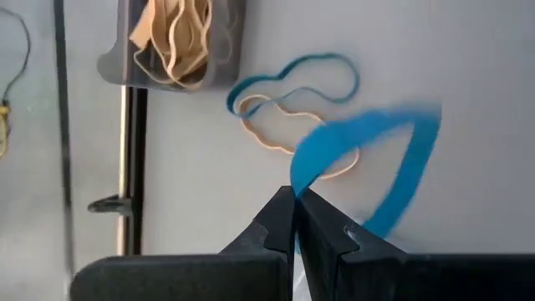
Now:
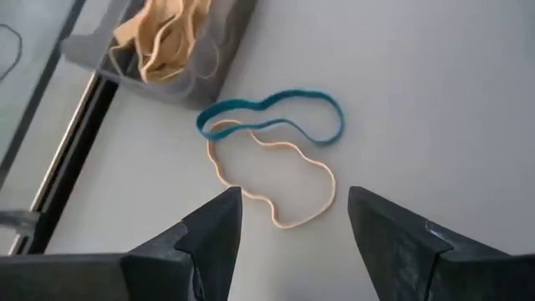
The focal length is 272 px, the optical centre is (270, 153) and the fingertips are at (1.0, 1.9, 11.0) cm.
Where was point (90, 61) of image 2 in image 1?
[119, 78]
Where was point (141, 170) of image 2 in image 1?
[193, 152]
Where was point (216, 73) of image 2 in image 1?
[232, 54]
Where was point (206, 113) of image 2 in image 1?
[232, 93]
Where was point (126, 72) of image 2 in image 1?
[150, 67]
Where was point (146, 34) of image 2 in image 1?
[159, 32]
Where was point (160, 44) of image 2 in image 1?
[174, 39]
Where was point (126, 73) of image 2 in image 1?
[150, 68]
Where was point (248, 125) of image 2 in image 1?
[272, 99]
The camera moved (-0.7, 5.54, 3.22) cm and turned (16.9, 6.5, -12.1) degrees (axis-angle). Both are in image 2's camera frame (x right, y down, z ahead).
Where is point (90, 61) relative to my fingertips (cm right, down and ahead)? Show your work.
Match in image 1: (119, 78)
Lens distortion: small
With the camera's turn undone = (119, 78) rotated by (-16.9, -6.5, 12.1) degrees = (97, 124)
Disparity in y = 124 - 61 = 63 px
Pixels from centre = 124 - 153 = -29 px
Depth = (focal length * move down - pixels from centre * move ahead) / disparity = (272 * 5.54 - (-29) * 3.22) / 63 = (1506.88 - (-93.38)) / 63 = 1600.26 / 63 = 25.4 cm
Right of the camera ≈ -17.0 cm
Down from the camera ≈ -8.7 cm
Offset = (right, down, depth) - fingertips = (-17.0, -8.7, 25.4) - (1.0, 1.9, 11.0) = (-18.0, -10.6, 14.4) cm
Would the fingertips close on that exact spot? no
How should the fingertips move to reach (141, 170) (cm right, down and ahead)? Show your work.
Match in image 1: (193, 152)
Lens distortion: small
With the camera's turn undone = (193, 152) rotated by (-16.9, -6.5, 12.1) degrees = (148, 214)
Disparity in y = 214 - 170 = 44 px
Pixels from centre = 214 - 153 = 61 px
Depth = (focal length * move down - pixels from centre * move ahead) / disparity = (272 * 5.54 - 61 * 3.22) / 44 = (1506.88 - 196.42) / 44 = 1310.46 / 44 = 29.8 cm
Right of the camera ≈ -14.2 cm
Down from the camera ≈ 2.0 cm
Offset = (right, down, depth) - fingertips = (-14.2, 2.0, 29.8) - (1.0, 1.9, 11.0) = (-15.2, 0.1, 18.8) cm
Would the fingertips close on that exact spot? no
